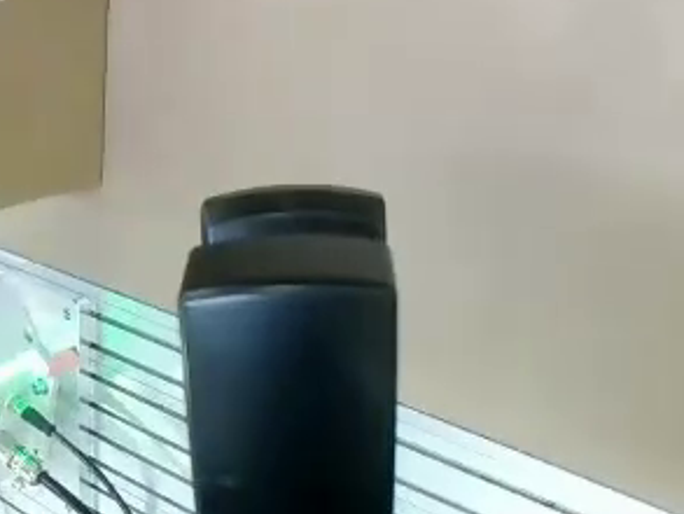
Q: Need depth of the point at (276, 330) from the camera. Measure in inches. No need to be exact. Format: JSON
A: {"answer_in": 4}
Q: What's the z-distance of the point at (640, 248) from the camera (inches)? No need to be exact. Format: JSON
A: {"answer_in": 13}
Q: Which of the point at (552, 106) or the black stapler @ (292, 449) is the shorter distance from the camera? Format: JSON
A: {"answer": "black stapler @ (292, 449)"}
Q: Which of these is closer to the viewer: the point at (458, 36) or the point at (38, 85)? Format: JSON
A: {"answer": "point at (458, 36)"}
Q: Is the point at (622, 449) or is the point at (155, 157) the farther one from the camera? Format: JSON
A: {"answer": "point at (155, 157)"}
